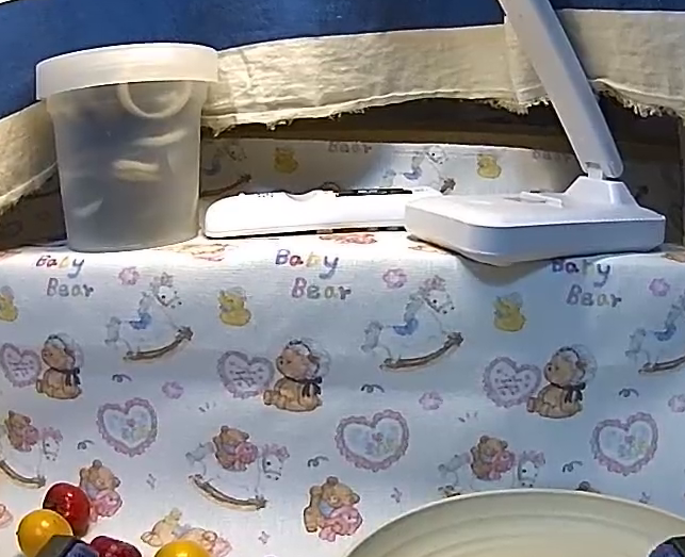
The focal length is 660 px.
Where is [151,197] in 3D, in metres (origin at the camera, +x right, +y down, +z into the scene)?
(-0.099, -0.043, 0.331)

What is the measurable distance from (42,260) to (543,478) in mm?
285

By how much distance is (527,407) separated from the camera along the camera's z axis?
1.010ft

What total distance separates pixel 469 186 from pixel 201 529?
0.26m

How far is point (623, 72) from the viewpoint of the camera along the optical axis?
0.29m

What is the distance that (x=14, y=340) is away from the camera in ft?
1.07

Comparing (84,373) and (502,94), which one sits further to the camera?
(502,94)

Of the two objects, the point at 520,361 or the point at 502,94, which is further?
the point at 502,94

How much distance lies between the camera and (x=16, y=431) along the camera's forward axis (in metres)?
0.34

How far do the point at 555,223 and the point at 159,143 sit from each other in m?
0.20

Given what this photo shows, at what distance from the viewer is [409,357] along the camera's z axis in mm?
308

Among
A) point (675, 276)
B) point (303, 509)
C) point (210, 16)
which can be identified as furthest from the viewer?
point (210, 16)

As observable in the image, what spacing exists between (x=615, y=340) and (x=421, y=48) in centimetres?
21.1

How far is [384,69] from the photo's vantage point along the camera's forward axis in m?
0.37

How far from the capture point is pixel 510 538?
0.29 m

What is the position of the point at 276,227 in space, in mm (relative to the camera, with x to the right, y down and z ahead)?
(-35, -28, 351)

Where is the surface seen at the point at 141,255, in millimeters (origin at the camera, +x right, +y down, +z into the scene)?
(-101, -13, 319)

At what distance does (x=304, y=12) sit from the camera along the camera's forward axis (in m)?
0.34

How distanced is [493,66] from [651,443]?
0.24 meters

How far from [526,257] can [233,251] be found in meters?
0.14

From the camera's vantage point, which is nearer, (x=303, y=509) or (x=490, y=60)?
(x=303, y=509)

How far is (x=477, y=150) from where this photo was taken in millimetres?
399

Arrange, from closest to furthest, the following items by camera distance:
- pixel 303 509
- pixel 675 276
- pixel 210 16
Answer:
pixel 675 276 → pixel 303 509 → pixel 210 16
